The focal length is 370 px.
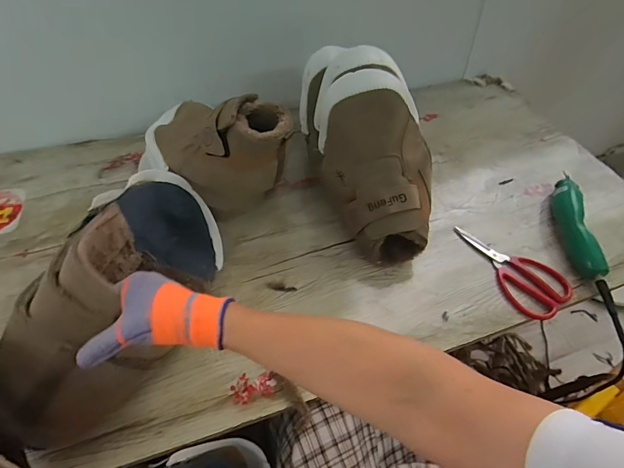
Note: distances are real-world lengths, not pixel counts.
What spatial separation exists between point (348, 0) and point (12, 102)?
0.75 meters

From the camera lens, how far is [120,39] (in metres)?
0.72

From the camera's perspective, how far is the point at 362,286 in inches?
22.12

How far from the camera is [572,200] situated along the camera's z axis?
62.8 centimetres

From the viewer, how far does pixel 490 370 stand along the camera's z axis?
0.96 metres

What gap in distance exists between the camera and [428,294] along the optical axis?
561 millimetres

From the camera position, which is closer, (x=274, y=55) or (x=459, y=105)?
(x=274, y=55)

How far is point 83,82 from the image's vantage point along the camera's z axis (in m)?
0.72

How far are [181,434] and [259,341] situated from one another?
0.17 meters

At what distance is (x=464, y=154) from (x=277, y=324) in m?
0.62

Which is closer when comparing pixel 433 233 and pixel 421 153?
pixel 421 153

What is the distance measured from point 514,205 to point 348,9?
62.3 centimetres

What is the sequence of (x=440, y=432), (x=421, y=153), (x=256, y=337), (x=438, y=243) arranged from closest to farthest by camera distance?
1. (x=440, y=432)
2. (x=256, y=337)
3. (x=421, y=153)
4. (x=438, y=243)

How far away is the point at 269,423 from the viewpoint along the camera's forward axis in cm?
51.8

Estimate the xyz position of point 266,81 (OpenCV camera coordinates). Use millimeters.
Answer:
(-95, -319, 776)

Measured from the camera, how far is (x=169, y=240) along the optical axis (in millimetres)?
512

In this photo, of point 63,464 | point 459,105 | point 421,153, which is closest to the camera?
point 63,464

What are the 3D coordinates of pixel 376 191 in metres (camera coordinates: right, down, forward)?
(0.094, -0.062, 0.537)

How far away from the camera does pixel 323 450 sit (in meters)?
0.43

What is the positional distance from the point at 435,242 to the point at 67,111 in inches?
28.97

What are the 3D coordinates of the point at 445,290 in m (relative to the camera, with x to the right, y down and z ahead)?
(0.206, 0.087, 0.572)

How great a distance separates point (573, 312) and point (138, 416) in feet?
3.85

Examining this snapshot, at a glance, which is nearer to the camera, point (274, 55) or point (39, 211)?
point (39, 211)
